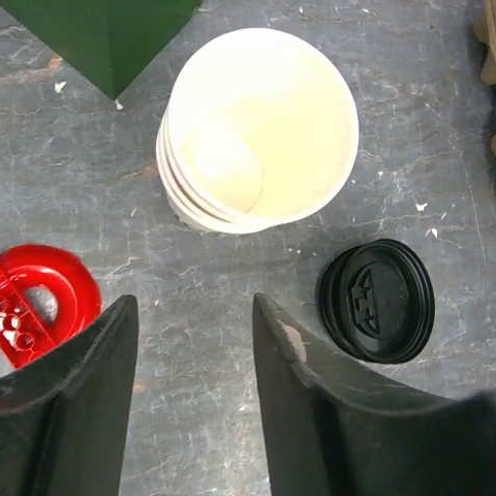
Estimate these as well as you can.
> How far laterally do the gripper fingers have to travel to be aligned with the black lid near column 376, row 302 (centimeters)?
For the black lid near column 376, row 302: 13.8 cm right.
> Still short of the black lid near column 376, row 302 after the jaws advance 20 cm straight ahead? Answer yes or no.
no
